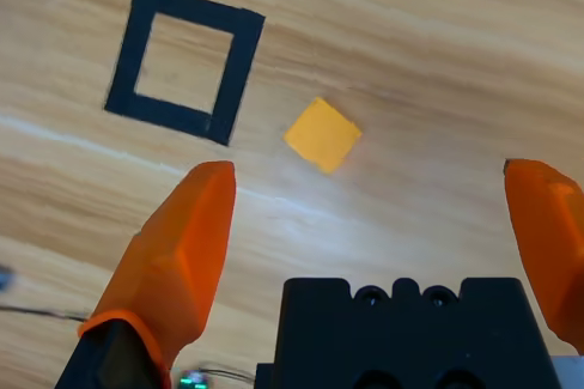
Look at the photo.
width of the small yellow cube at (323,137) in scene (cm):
4.2
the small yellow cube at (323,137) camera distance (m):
0.333
